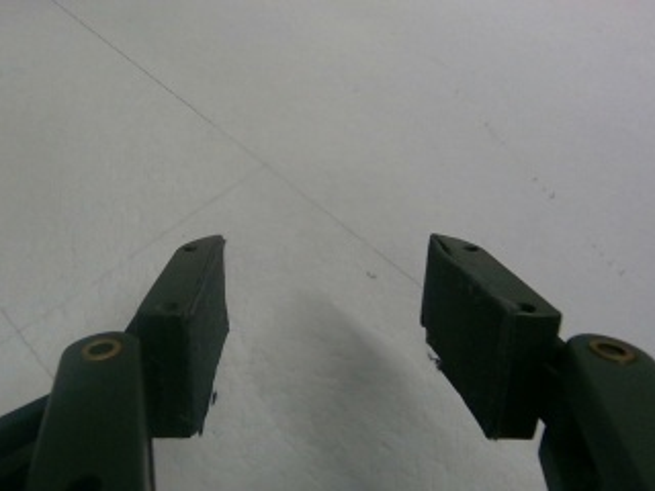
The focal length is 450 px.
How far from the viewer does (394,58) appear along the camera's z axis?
0.21m

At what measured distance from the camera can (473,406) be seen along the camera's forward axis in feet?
0.27

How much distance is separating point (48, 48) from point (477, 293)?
0.20 m

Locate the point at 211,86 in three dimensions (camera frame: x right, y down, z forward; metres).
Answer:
(-0.048, -0.065, 0.178)

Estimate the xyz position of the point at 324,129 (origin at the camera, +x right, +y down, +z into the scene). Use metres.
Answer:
(-0.002, -0.045, 0.175)

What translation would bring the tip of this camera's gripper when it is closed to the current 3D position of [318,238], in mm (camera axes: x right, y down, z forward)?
(-1, -9, 33)

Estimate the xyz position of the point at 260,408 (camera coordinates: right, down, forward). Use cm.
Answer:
(-1.7, 4.1, 11.2)

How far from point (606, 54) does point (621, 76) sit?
0.064ft

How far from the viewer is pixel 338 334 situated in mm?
128

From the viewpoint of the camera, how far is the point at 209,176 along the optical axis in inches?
5.97

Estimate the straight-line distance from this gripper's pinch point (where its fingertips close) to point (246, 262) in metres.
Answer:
0.03

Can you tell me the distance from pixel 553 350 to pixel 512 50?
0.21 meters

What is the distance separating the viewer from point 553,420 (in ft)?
0.23

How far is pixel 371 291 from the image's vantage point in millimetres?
138

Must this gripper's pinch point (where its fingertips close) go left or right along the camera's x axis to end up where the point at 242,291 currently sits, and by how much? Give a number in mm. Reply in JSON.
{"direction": "left", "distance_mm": 23}

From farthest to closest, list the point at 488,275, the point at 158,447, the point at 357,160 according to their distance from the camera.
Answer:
the point at 357,160
the point at 158,447
the point at 488,275

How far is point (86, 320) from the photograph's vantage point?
116 millimetres

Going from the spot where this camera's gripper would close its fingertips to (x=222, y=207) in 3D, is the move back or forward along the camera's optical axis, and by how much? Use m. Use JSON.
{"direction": "forward", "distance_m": 0.032}

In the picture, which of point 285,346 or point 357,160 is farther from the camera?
point 357,160

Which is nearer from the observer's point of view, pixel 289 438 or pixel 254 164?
pixel 289 438

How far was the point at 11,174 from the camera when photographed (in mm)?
137

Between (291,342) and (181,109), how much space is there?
0.338 feet

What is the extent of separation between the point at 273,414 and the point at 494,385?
0.06 metres

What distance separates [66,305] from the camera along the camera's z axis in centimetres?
11.7

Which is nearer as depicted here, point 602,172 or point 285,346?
point 285,346

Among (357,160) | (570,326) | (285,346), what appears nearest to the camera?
(285,346)

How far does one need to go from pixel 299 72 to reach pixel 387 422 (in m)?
0.15
